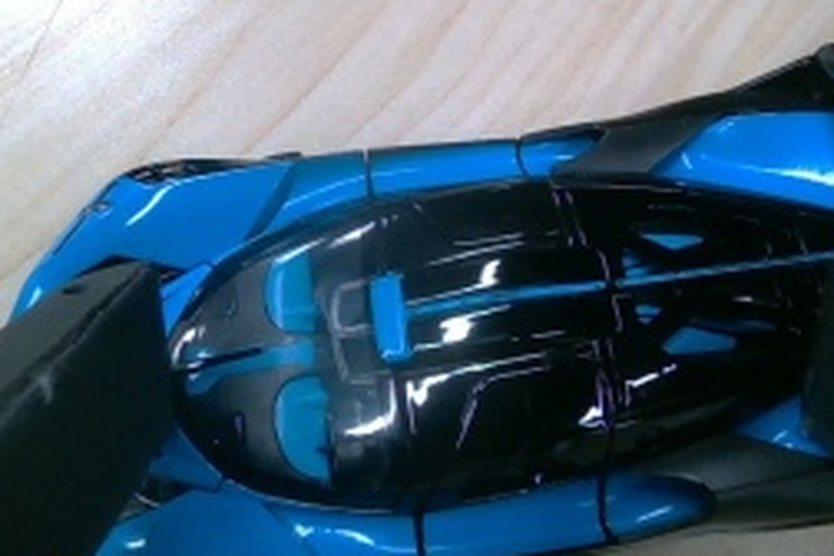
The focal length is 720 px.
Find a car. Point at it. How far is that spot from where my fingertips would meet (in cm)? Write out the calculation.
Where the fingertips would meet: at (478, 296), depth: about 11.4 cm
Car: at (491, 322), depth: about 9.2 cm
Ahead = object depth - fingertip depth = 9.2 - 11.4 = -2.2 cm
Right of the fingertips: about 0.0 cm
Down from the fingertips: about 0.2 cm
Distance = sqrt(ahead^2 + right^2 + down^2) = sqrt((-2.2)^2 + 0.0^2 + 0.2^2) = 2.2 cm
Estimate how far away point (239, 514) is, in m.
0.09
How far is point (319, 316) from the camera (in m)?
0.10
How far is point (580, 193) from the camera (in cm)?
10.3
